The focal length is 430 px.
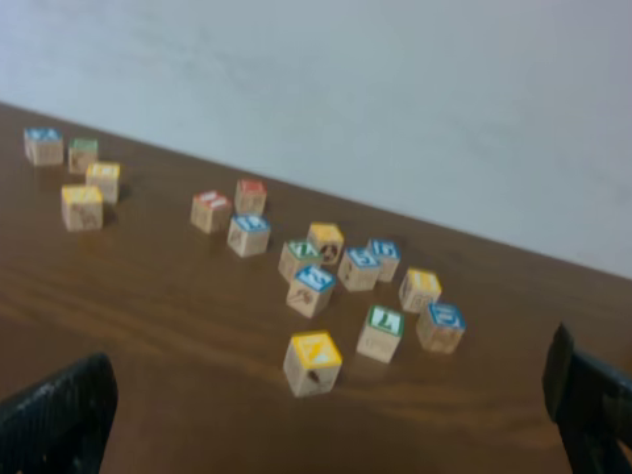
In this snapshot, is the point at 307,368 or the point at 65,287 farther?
the point at 65,287

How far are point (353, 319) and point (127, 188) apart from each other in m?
0.303

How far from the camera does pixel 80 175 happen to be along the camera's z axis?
0.495m

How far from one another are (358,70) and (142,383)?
0.427 meters

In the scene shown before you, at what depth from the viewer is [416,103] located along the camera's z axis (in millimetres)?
543

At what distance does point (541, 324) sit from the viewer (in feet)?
1.511

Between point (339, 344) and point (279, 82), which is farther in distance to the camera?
point (279, 82)

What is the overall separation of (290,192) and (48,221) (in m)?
0.285

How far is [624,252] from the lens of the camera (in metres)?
0.616

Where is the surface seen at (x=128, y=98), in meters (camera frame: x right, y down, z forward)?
(-0.251, -0.186, 0.575)

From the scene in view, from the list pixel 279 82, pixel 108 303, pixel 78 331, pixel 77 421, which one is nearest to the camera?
pixel 77 421

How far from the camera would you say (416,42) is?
511mm

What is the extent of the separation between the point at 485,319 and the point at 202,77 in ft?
1.478

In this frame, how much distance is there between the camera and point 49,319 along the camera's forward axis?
0.315m

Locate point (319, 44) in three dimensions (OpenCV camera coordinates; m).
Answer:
(0.004, -0.236, 0.521)

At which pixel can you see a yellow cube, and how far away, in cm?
(311, 358), 29.8 cm

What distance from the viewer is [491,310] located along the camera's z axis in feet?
1.510

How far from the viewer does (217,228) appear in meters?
0.462
